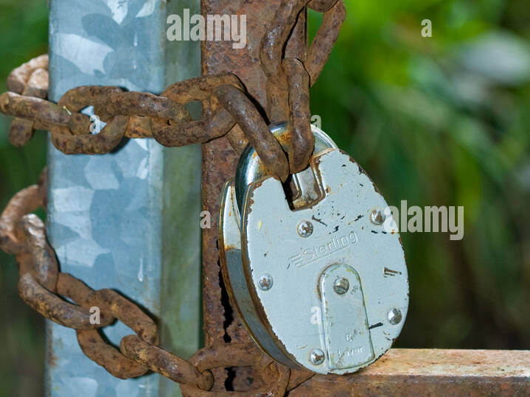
What's the metal padlock at [313, 260]'s width? No need to be exact. Tell me briefly.
The metal padlock at [313, 260] is approximately 6 cm in width.
How long is the metal padlock at [313, 260] please? No need to be exact. Tell me briefly.
Physically, the metal padlock at [313, 260] is about 9 cm in length.
